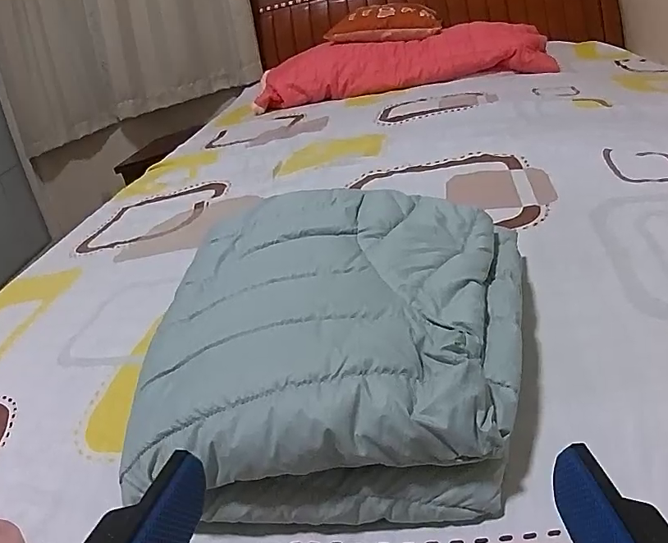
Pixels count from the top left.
depth of the point at <482, 251>: 340mm
distance between the point at <59, 283> and the point at <369, 11>: 1263mm
the point at <369, 11> distance to camera: 1459mm
distance from camera to the point at <59, 283>: 646mm
the point at <351, 156> depth: 819mm
estimated 3D distance, the point at <482, 251> to the point at <255, 71>: 1701mm
the point at <498, 264> / the point at <117, 518> distance: 308mm
